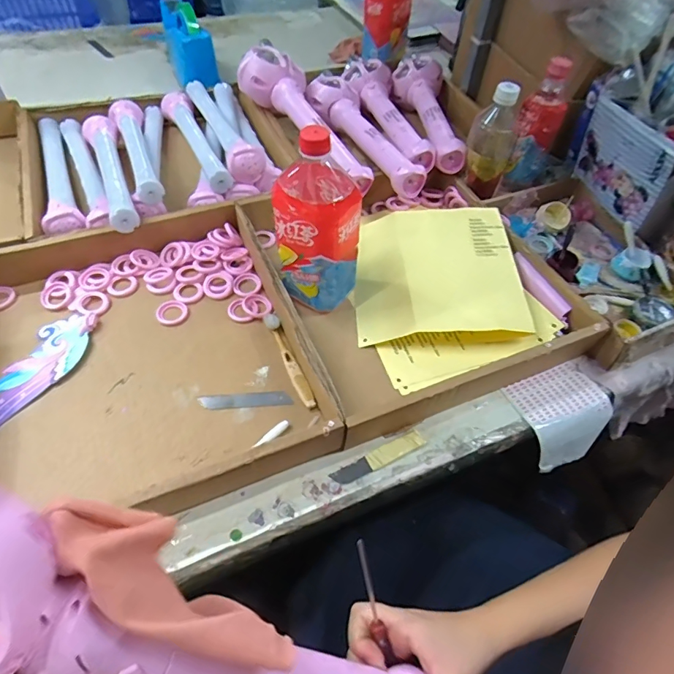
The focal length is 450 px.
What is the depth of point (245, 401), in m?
0.500
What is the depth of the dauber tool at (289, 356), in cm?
52.7
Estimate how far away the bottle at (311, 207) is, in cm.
51.9
